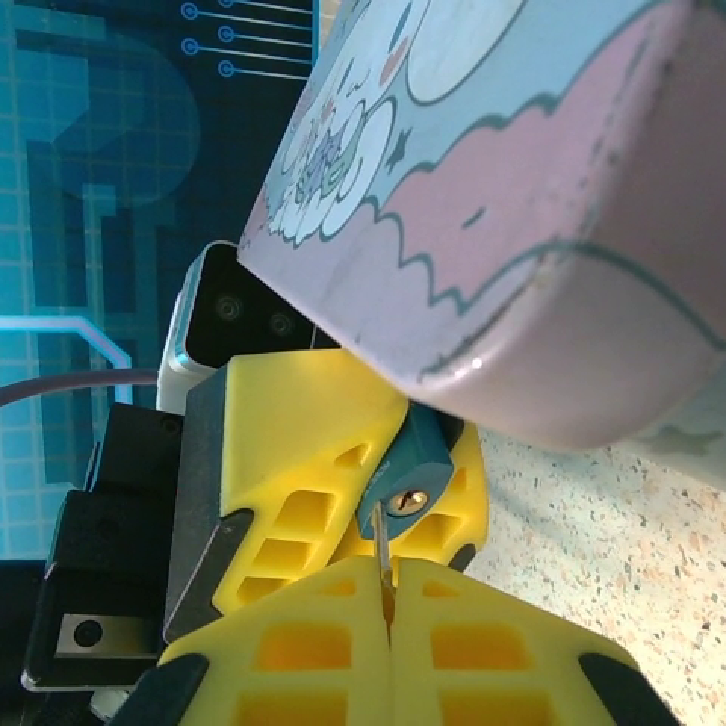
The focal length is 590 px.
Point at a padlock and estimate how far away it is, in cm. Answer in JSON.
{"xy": [415, 468], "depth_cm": 10.5}
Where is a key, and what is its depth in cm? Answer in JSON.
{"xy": [378, 542], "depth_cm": 10.5}
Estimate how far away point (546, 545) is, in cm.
23.0
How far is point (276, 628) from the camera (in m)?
0.07
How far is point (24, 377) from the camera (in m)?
0.65
